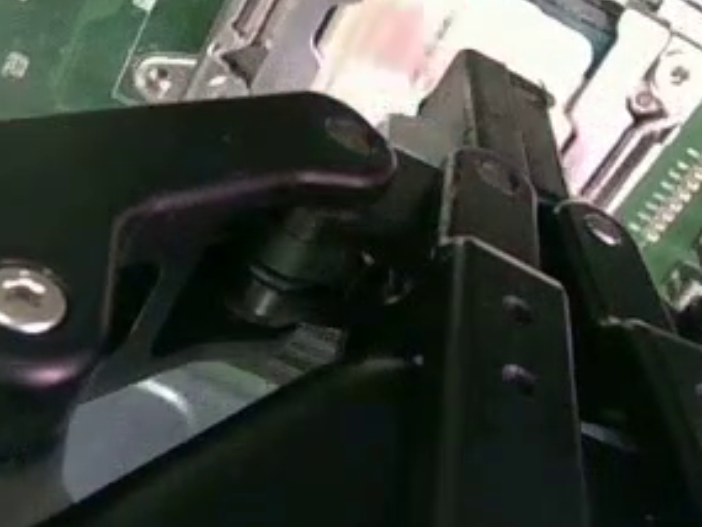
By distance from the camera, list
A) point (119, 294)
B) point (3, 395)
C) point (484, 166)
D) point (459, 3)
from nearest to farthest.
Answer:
point (3, 395)
point (119, 294)
point (484, 166)
point (459, 3)

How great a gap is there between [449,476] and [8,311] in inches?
1.31

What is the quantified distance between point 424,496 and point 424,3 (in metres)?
0.115

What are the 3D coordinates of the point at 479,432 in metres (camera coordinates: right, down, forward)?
(0.010, 0.013, 0.075)

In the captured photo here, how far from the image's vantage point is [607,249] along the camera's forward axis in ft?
0.391

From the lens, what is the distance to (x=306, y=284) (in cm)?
10.9

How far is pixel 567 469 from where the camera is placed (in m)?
0.076

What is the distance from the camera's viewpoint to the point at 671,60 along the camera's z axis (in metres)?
0.171

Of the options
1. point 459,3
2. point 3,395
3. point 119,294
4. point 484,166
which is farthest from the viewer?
point 459,3

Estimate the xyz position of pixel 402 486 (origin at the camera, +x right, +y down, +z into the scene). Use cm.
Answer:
(0.4, 1.7, 7.6)

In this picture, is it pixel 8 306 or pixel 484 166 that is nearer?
pixel 8 306

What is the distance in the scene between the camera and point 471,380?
0.080 metres

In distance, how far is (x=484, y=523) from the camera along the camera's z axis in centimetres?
6.8

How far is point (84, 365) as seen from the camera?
0.235 ft

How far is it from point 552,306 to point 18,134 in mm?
52

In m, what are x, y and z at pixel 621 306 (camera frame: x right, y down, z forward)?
(0.030, 0.005, 0.108)

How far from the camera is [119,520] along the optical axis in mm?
66

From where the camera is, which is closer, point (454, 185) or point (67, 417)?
point (67, 417)

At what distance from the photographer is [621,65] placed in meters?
0.171

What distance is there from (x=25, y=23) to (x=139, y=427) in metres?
0.086

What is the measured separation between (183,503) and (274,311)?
41 millimetres
